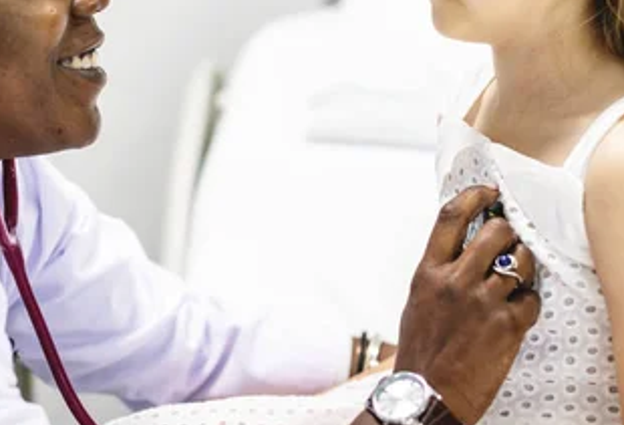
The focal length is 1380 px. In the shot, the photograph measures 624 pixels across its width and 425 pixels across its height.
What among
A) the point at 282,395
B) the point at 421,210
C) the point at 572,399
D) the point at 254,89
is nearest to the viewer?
the point at 572,399

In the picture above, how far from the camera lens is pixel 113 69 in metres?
2.86

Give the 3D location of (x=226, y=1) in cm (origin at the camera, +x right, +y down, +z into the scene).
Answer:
(-18, -45, 291)

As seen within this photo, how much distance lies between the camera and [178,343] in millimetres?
1664

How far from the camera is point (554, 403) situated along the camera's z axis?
4.40ft

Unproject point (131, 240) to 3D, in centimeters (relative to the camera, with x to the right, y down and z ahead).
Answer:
(-22, 3, 170)

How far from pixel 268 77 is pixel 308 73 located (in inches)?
3.2

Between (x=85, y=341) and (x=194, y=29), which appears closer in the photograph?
(x=85, y=341)

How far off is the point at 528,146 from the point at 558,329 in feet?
0.61

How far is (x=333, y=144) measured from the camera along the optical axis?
238 centimetres

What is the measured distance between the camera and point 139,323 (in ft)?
5.41

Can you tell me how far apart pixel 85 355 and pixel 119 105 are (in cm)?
130

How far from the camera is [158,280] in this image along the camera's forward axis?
5.56ft

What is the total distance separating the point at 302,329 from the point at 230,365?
0.32 feet

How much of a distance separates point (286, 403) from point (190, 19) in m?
1.60

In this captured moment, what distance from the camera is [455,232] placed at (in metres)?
1.31

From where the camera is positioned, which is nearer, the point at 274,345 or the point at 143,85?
the point at 274,345

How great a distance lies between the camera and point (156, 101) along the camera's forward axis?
115 inches

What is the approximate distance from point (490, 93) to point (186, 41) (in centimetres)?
151

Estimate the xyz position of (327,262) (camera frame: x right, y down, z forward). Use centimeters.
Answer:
(2, 7, 204)

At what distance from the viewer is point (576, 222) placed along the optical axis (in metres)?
1.28

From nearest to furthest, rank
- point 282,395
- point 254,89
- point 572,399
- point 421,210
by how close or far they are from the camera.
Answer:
point 572,399
point 282,395
point 421,210
point 254,89

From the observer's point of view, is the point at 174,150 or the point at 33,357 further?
the point at 174,150
